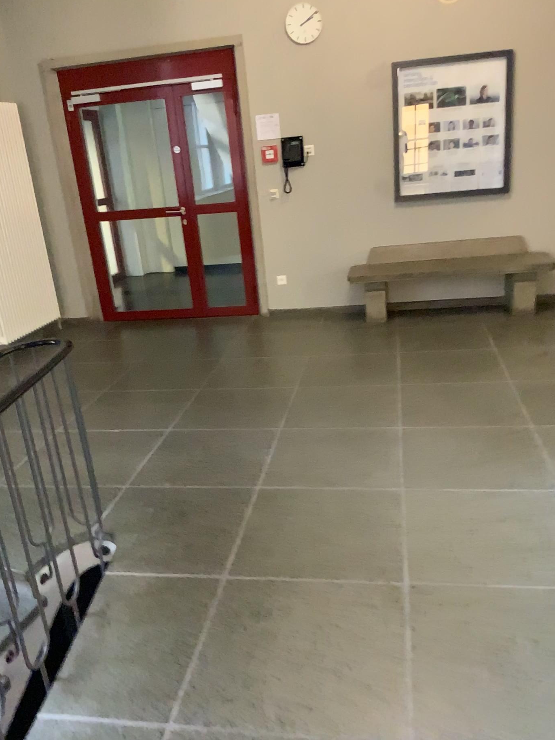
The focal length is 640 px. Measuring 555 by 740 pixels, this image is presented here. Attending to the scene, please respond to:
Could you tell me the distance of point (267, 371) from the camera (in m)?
4.66

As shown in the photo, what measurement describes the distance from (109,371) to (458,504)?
305 cm

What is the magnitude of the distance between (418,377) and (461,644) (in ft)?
7.79

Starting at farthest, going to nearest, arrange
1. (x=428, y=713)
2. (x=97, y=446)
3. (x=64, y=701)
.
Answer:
(x=97, y=446) → (x=64, y=701) → (x=428, y=713)

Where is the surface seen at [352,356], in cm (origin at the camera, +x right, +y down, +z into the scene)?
(56, -10, 477)

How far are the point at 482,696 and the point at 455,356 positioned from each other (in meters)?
2.94

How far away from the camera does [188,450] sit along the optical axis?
3.56m

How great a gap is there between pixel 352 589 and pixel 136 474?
56.5 inches

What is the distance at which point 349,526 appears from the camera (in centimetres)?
274

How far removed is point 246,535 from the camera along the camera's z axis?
2.75 m

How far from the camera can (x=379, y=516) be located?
2.78m

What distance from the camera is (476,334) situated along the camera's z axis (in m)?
4.90

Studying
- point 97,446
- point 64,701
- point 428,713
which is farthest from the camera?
point 97,446

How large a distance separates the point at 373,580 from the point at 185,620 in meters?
0.70

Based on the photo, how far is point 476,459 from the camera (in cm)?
317

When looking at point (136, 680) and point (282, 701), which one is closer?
point (282, 701)

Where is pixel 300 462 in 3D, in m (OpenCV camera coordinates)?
(0.12, 0.48, 3.32)

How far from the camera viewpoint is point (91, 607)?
2.38 m

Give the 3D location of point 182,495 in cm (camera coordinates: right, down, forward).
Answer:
(-46, 61, 310)

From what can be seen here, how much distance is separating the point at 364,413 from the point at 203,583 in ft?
5.41

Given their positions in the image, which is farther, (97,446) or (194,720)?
(97,446)

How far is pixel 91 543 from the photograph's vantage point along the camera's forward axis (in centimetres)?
235
